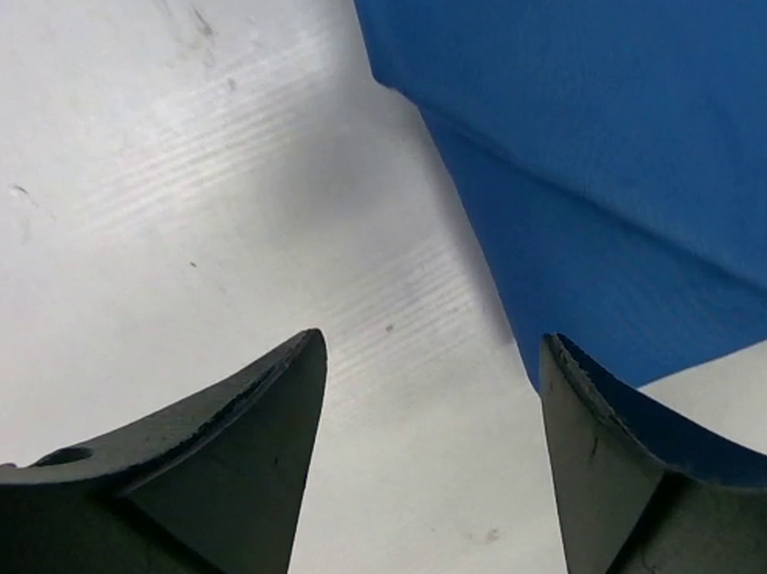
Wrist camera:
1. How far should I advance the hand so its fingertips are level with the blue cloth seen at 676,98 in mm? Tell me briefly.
The blue cloth seen at 676,98 is 94 millimeters ahead.
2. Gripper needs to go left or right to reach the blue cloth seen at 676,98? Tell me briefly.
Going by the photo, right.
